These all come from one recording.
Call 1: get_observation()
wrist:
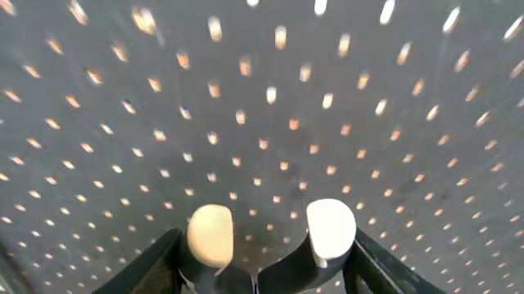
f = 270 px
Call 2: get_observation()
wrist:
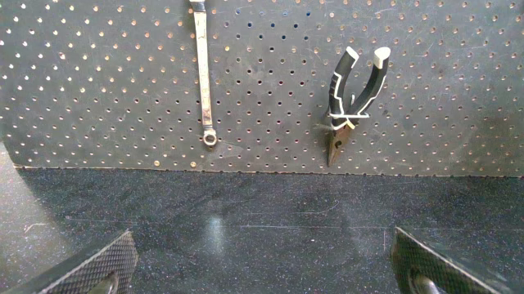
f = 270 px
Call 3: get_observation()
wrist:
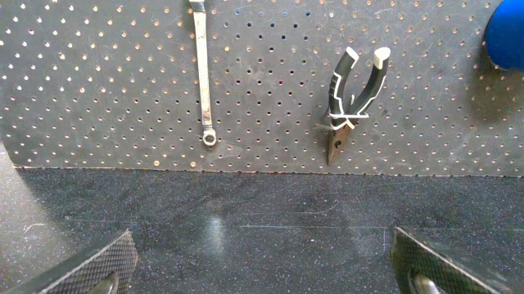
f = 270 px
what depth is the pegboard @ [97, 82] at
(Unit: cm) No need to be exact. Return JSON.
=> {"result_cm": 33}
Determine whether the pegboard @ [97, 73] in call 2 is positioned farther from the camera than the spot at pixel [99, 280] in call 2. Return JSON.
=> {"result": true}
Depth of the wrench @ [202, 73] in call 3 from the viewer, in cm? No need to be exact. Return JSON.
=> {"result_cm": 32}
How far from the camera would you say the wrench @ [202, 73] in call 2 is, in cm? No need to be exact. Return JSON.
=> {"result_cm": 32}
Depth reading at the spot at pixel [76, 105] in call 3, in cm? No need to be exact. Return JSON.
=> {"result_cm": 34}
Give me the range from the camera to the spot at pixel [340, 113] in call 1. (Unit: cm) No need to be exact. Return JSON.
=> {"result_cm": 13}
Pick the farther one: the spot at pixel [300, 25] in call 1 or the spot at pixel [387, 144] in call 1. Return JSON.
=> {"result": "spot at pixel [387, 144] in call 1"}
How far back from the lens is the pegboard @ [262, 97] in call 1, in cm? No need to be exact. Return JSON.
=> {"result_cm": 13}
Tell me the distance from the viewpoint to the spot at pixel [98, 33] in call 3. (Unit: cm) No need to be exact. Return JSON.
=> {"result_cm": 30}
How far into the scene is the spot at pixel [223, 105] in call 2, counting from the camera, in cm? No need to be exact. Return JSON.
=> {"result_cm": 34}
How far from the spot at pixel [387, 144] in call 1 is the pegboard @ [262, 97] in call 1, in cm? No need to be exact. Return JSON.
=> {"result_cm": 7}
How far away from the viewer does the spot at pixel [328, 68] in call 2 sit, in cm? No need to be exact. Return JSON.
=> {"result_cm": 32}
